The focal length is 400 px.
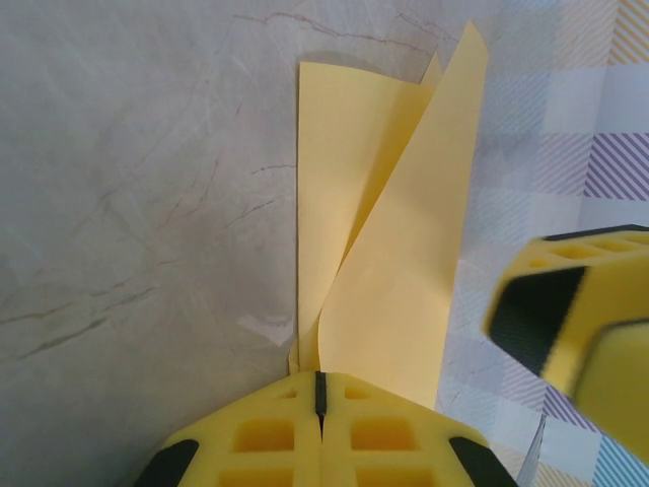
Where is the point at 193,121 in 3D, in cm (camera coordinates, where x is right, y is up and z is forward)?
(-1.9, 1.9, 6.1)

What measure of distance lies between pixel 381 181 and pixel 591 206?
58.5cm

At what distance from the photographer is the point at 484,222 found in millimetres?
190

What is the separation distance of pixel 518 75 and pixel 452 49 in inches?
3.45

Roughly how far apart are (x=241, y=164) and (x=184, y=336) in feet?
0.102

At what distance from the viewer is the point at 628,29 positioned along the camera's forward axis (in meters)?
0.516

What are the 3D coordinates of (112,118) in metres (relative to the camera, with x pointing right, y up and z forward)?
(-0.027, 0.017, 0.052)

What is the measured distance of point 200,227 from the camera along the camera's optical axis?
0.065m

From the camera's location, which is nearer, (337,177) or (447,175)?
(337,177)

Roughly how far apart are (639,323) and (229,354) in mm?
70

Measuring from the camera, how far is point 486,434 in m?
0.279

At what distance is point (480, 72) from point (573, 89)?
243 millimetres

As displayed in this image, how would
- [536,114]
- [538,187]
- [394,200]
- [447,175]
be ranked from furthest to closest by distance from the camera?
[538,187] → [536,114] → [447,175] → [394,200]

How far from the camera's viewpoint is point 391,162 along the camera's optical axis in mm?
109

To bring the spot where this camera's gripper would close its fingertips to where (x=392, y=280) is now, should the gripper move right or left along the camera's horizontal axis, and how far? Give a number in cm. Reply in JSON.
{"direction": "right", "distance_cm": 2.1}

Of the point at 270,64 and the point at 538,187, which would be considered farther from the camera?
the point at 538,187

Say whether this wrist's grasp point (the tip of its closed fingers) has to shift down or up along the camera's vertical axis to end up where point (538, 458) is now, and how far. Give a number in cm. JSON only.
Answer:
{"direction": "down", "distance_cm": 30.5}

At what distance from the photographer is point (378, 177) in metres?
0.105

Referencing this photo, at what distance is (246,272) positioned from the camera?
75 millimetres

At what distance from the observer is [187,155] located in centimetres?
6.1

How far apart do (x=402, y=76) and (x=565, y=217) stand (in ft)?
1.255

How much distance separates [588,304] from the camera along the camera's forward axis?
9.0cm

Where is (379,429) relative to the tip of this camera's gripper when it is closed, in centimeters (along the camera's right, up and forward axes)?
(1.0, 0.3, -2.4)

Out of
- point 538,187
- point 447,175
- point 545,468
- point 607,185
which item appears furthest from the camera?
point 545,468

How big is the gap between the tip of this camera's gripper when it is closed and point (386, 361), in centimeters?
3.7

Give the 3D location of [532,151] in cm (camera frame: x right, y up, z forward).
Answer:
(13.4, 5.8, 24.7)

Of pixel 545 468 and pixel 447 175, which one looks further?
pixel 545 468
